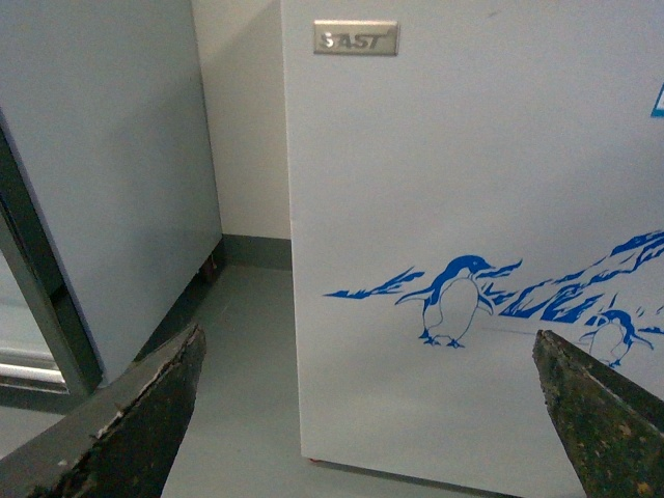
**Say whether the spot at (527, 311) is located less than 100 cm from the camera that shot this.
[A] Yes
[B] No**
A

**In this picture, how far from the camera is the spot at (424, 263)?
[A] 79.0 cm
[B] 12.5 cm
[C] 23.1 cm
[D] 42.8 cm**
D

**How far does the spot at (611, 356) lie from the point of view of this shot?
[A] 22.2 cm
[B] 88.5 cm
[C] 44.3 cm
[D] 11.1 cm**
C

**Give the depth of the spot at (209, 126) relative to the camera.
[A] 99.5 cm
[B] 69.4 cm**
A

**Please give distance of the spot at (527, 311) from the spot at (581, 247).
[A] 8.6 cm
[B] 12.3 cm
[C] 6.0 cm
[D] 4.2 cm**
A

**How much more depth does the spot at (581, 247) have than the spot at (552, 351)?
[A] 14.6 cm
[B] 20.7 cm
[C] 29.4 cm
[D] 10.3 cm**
C

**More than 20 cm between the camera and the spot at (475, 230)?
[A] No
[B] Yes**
B

